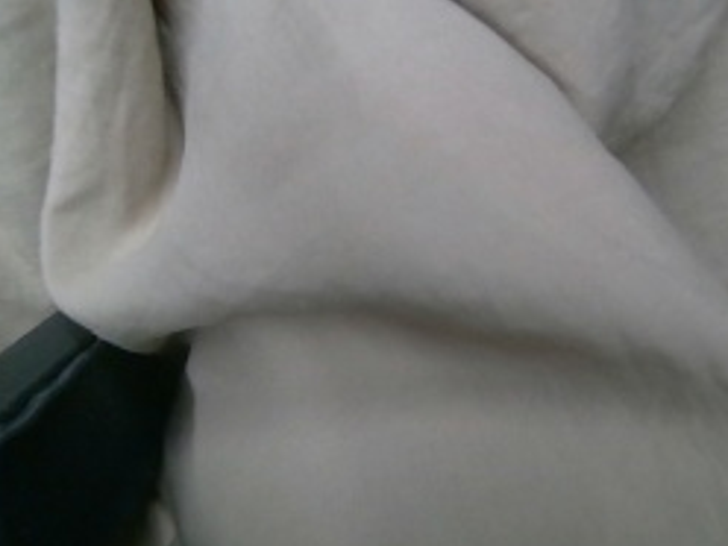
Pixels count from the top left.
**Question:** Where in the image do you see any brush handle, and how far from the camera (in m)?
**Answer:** This photo doesn't show any brush handle.

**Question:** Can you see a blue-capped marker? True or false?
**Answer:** false

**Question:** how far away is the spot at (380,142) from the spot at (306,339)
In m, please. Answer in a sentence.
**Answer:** I get 0.023 m.

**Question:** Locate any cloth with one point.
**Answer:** (391,198)

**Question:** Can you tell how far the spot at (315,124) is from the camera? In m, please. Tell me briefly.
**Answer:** Around 0.070 m.

